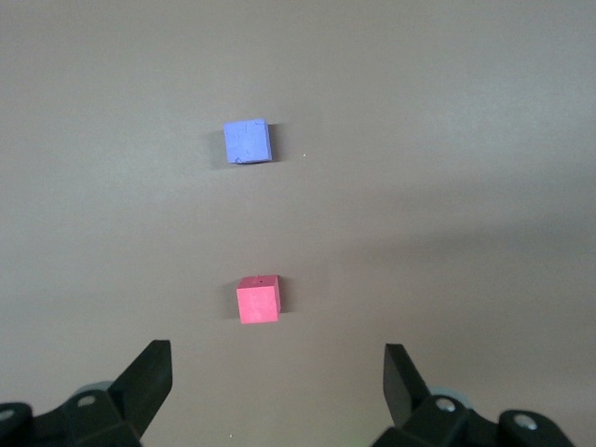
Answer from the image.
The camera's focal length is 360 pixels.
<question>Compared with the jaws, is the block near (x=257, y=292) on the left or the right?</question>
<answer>left</answer>
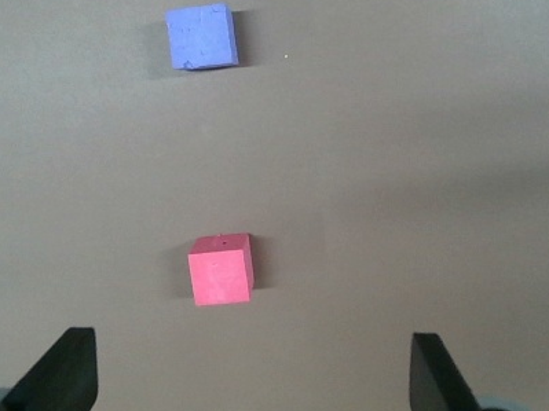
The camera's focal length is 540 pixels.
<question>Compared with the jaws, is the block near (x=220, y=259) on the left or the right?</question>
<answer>left</answer>
